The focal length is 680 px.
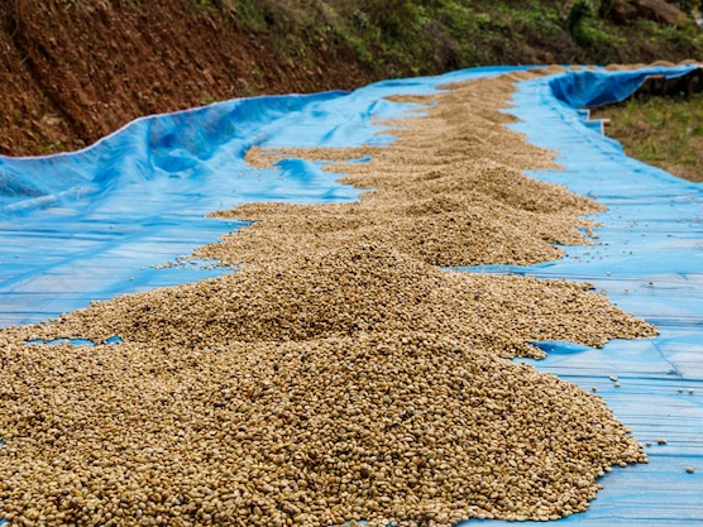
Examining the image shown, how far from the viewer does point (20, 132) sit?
6.44 m

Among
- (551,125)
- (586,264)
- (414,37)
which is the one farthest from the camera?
(414,37)

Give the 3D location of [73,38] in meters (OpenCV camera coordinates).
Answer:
(-3.18, -2.57, 7.81)

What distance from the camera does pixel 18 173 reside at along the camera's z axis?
5.42 meters

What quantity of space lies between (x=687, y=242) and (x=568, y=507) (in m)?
3.17

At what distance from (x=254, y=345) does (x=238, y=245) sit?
5.44 feet

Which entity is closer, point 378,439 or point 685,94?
point 378,439

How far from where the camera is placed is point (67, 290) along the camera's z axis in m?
3.85

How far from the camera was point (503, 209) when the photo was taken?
5.14m

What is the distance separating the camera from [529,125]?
32.7ft

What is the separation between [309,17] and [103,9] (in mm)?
6661

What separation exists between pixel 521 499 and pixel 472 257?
2309 mm

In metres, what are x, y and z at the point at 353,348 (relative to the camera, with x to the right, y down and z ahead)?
(0.01, 0.33, 2.69)

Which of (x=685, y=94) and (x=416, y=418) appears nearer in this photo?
(x=416, y=418)

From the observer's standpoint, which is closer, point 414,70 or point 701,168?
point 701,168

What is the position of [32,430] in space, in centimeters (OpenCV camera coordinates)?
(-113, 59, 242)

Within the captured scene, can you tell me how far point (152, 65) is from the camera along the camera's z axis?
355 inches

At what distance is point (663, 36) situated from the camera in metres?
23.7

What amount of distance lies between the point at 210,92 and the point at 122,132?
3446 mm

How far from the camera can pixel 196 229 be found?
507 centimetres

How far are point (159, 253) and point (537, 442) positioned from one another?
298 cm

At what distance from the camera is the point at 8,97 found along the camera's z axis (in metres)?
6.56

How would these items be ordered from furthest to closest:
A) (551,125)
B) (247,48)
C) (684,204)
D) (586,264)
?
(247,48) > (551,125) > (684,204) > (586,264)
